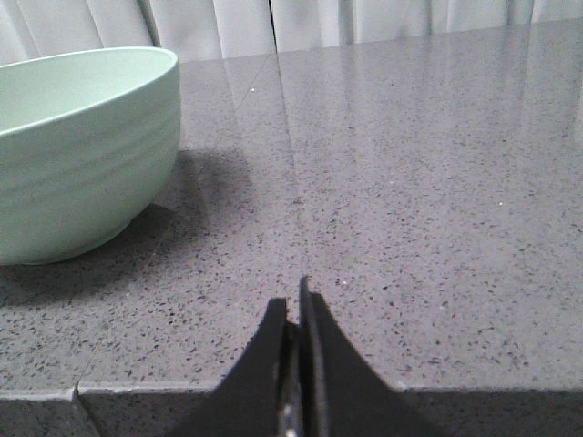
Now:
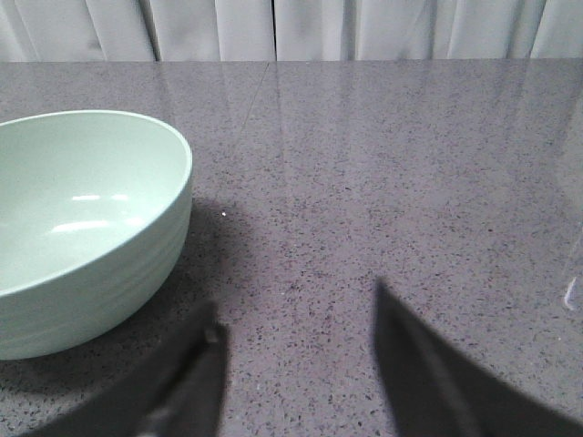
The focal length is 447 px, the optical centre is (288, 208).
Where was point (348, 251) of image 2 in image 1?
[353, 171]
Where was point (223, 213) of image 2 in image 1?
[223, 157]
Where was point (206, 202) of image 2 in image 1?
[205, 151]
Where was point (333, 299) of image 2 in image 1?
[339, 206]
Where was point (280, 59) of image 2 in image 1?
[280, 51]
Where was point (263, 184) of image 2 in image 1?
[264, 134]
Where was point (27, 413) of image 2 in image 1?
[10, 321]
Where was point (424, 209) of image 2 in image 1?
[432, 134]
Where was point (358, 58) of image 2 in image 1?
[357, 41]
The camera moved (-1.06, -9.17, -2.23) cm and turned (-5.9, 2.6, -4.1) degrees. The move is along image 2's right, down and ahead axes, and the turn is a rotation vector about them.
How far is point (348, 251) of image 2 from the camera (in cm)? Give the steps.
Match in image 1: (353, 171)
Lens distortion: small
With the camera's turn undone = (353, 171) rotated by (5.9, -2.6, 4.1) degrees = (337, 129)
Parallax in y = 129 - 251 = -122 px
Pixels from centre = 129 - 208 = -79 px
Depth = (focal length * move down - pixels from centre * move ahead) / parallax = (447 * (-9.17) - (-79) * (-2.23)) / (-122) = (-4098.99 - 176.17) / (-122) = -4275.16 / (-122) = 35.0 cm
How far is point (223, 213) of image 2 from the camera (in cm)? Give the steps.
Match in image 1: (223, 157)
Lens distortion: small
With the camera's turn undone = (223, 157) rotated by (5.9, -2.6, 4.1) degrees = (206, 104)
Parallax in y = 104 - 213 = -109 px
Pixels from centre = 104 - 208 = -104 px
Depth = (focal length * move down - pixels from centre * move ahead) / parallax = (447 * (-9.17) - (-104) * (-2.23)) / (-109) = (-4098.99 - 231.92) / (-109) = -4330.91 / (-109) = 39.7 cm
